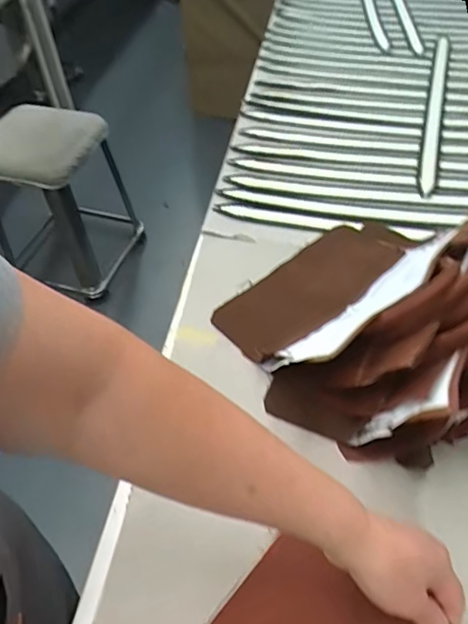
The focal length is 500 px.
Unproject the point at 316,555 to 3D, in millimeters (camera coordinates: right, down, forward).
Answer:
(71, 209, 433)

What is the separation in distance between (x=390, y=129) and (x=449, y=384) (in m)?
0.615

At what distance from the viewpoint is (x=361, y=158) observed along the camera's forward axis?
2.786 ft

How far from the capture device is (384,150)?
854mm

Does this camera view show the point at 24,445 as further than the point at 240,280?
No

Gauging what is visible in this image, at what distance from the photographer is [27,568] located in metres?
0.468

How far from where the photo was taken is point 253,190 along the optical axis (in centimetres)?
78.4

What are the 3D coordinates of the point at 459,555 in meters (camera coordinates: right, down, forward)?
(0.206, 0.222, 0.462)

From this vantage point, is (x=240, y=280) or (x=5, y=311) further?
(x=240, y=280)

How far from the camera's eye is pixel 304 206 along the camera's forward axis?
77.1 centimetres

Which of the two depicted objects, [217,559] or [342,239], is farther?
[342,239]

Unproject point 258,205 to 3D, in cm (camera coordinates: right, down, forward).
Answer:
(3.7, -16.2, 75.6)

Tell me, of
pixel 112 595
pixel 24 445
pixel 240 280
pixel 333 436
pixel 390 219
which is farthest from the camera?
pixel 390 219

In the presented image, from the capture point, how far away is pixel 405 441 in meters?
0.481

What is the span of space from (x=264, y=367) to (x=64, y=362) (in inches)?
13.41

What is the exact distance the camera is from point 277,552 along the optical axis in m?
0.443

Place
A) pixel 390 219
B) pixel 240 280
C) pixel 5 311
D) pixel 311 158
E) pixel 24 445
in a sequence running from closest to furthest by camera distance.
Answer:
1. pixel 5 311
2. pixel 24 445
3. pixel 240 280
4. pixel 390 219
5. pixel 311 158

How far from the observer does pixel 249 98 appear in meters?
0.933

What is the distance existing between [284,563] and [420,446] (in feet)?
0.544

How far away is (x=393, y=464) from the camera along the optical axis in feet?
1.615

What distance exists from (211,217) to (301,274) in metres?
0.171

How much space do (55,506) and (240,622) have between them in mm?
273

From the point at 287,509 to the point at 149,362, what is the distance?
5.41 inches
